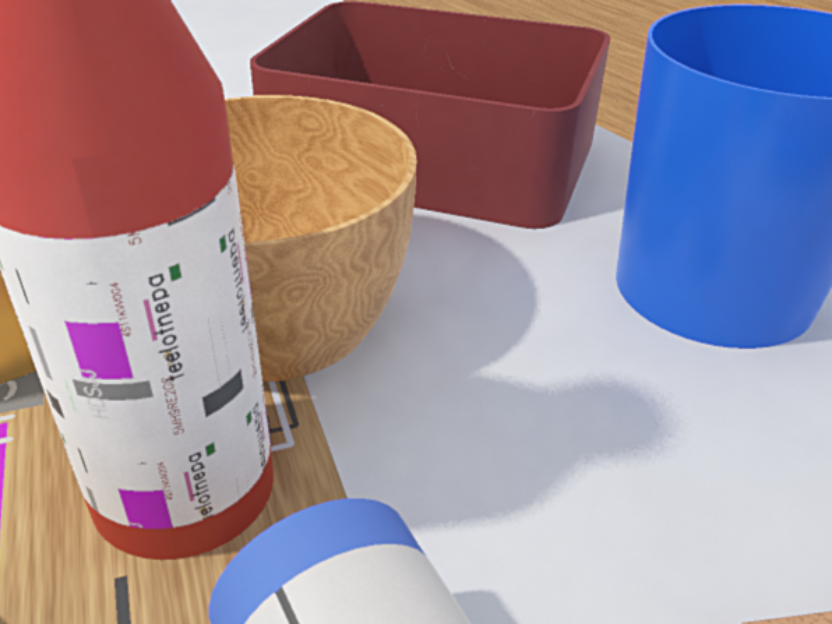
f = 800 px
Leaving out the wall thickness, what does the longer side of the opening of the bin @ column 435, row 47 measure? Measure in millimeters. 159 mm
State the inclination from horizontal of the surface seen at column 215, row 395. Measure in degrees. 90 deg
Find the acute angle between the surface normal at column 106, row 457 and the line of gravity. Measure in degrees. 90 deg
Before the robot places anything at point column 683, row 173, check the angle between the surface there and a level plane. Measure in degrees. 86 deg
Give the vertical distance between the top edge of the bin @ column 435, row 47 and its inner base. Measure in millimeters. 57 mm
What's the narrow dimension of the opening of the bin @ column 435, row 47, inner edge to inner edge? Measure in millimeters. 115 mm
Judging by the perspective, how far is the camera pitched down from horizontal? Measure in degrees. 37 deg
